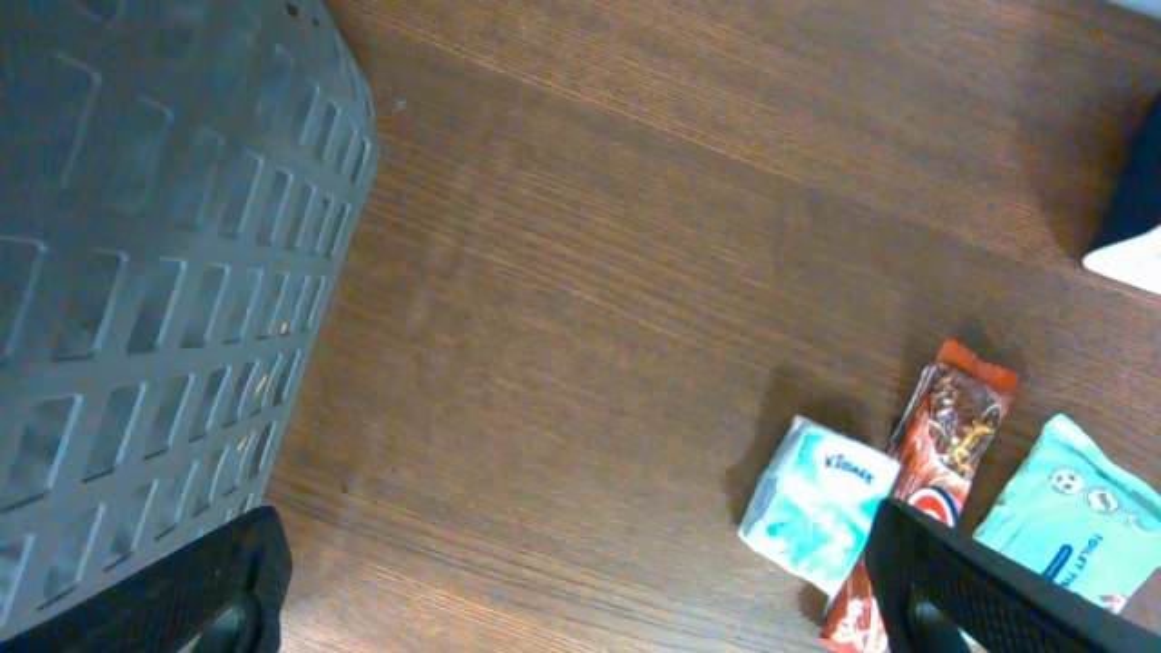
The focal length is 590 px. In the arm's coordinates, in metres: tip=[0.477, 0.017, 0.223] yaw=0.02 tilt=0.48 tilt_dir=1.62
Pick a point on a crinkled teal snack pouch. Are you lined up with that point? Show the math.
Crinkled teal snack pouch: pixel (1074, 517)
Going straight down, the gripper lands at: (585, 397)
Gap right in the image ~ 0.237 m
Gap up in the image ~ -0.051 m
Image right, in the arm's axes = (cos(yaw), sin(yaw)) = (cos(0.02), sin(0.02)) = (1.000, 0.020)
Image up, in the arm's axes = (-sin(yaw), cos(yaw)) = (-0.020, 1.000)
Move = gap right * image right + gap up * image up = 0.237 * (1.000, 0.020) + (-0.051) * (-0.020, 1.000) = (0.238, -0.046) m
New position = tip + move = (0.477, 0.017) + (0.238, -0.046) = (0.715, -0.029) m
Length of the move = sqrt(0.238**2 + (-0.046)**2) = 0.242 m
Lined up (within 0.02 m)? 0.242 >= 0.02, so no
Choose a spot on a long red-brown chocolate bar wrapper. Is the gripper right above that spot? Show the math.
Long red-brown chocolate bar wrapper: pixel (965, 390)
Going straight down, the gripper lands at: (585, 397)
Gap right in the image ~ 0.193 m
Gap up in the image ~ 0.008 m
Image right, in the arm's axes = (cos(yaw), sin(yaw)) = (cos(0.02), sin(0.02)) = (1.000, 0.020)
Image up, in the arm's axes = (-sin(yaw), cos(yaw)) = (-0.020, 1.000)
Move = gap right * image right + gap up * image up = 0.193 * (1.000, 0.020) + 0.008 * (-0.020, 1.000) = (0.193, 0.012) m
New position = tip + move = (0.477, 0.017) + (0.193, 0.012) = (0.670, 0.029) m
Length of the move = sqrt(0.193**2 + 0.012**2) = 0.193 m
Lined up (within 0.02 m)? 0.193 >= 0.02, so no
